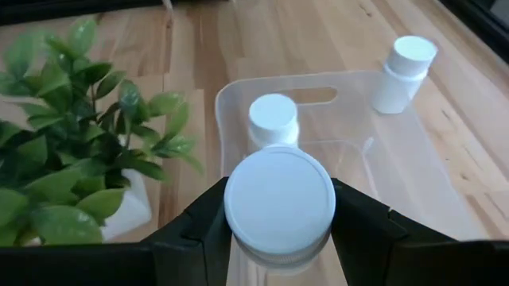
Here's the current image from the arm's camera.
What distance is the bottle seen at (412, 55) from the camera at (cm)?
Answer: About 22.3 cm.
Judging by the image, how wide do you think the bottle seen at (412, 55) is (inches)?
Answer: 1.5 in wide.
